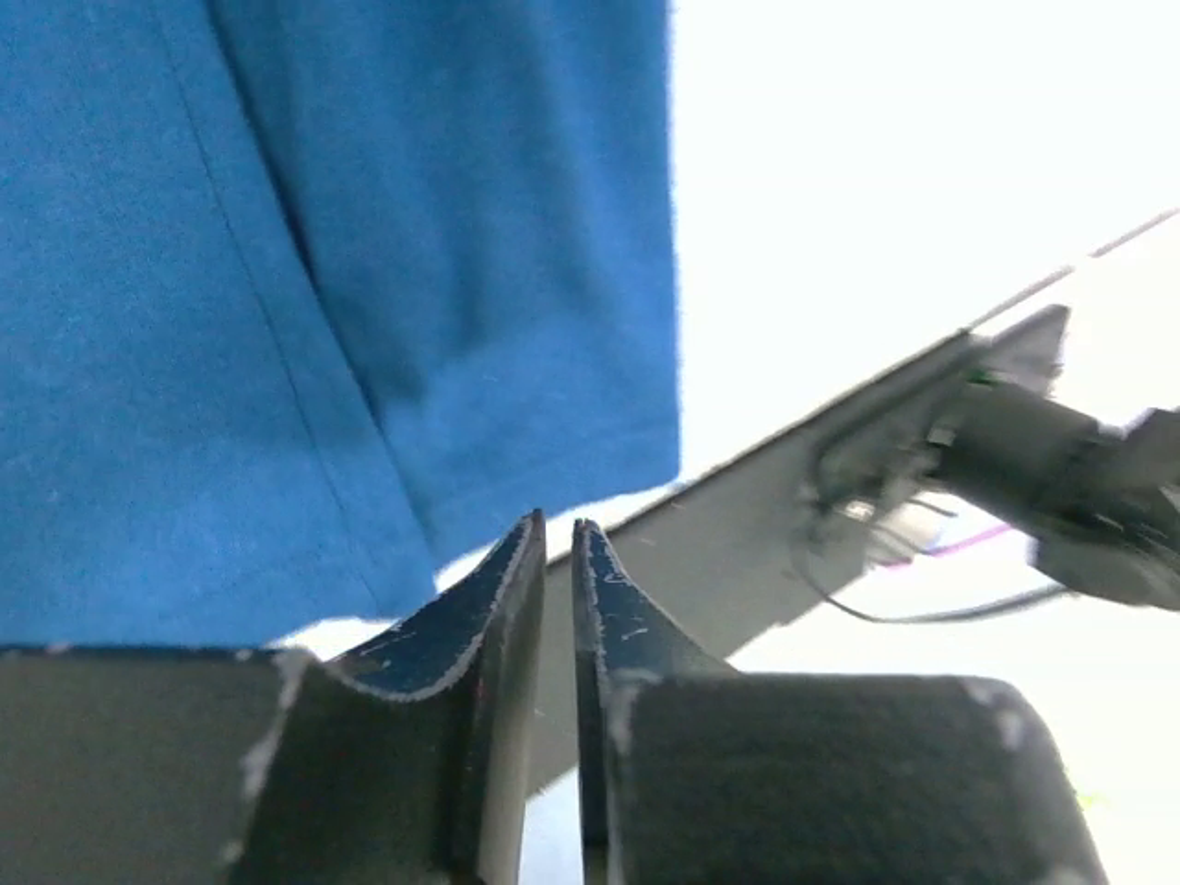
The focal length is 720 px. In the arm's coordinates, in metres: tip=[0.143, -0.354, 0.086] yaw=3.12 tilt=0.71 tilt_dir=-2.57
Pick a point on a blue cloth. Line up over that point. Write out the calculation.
Blue cloth: pixel (338, 312)
Going straight down, the gripper lands at: (426, 414)
Error right in the image ≈ -0.019 m
Error up in the image ≈ 0.032 m
Image right, in the arm's axes = (cos(yaw), sin(yaw)) = (cos(3.12), sin(3.12)) = (-1.000, 0.022)
Image up, in the arm's axes = (-sin(yaw), cos(yaw)) = (-0.022, -1.000)
Move = error right × image right + error up × image up = -0.019 × (-1.000, 0.022) + 0.032 × (-0.022, -1.000) = (0.018, -0.032) m
New position = tip + move = (0.143, -0.354) + (0.018, -0.032) = (0.161, -0.386) m
Distance to move = √(0.018² + (-0.032)²) = 0.037 m
Lined up to begin with (within 0.02 m)? 0.037 ≥ 0.02, so no
